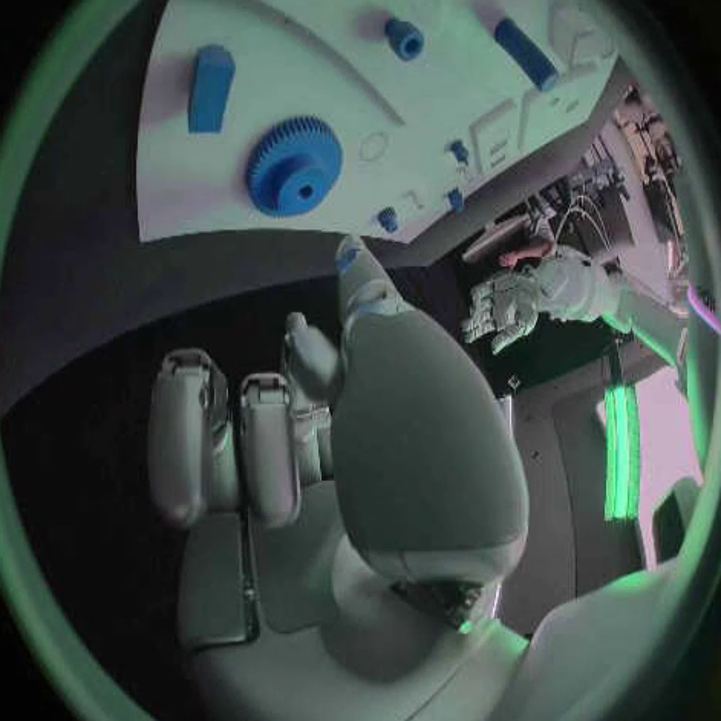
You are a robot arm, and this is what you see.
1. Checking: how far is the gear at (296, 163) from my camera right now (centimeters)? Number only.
9.2
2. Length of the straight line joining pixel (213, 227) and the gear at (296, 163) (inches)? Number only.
3.1
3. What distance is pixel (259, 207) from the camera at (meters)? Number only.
0.109
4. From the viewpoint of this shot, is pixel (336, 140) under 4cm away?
No.
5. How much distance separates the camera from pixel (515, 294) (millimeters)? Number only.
284
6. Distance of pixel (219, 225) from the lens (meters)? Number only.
0.120
